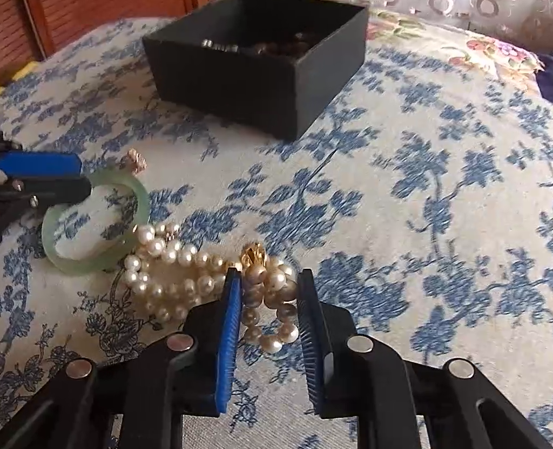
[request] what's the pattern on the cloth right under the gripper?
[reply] it has blue flowers and leafy sprigs on an off-white background.
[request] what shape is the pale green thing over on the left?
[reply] a round ring
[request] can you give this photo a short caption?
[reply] gripper reaching for pearly beads
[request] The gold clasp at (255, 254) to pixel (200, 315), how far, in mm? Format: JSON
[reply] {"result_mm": 48}
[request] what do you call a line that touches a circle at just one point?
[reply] it's called a tangent.
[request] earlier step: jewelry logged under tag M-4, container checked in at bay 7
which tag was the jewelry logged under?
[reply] M-4
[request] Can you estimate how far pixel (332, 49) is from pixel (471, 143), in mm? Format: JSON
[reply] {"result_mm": 115}
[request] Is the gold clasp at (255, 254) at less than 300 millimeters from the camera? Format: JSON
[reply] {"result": true}
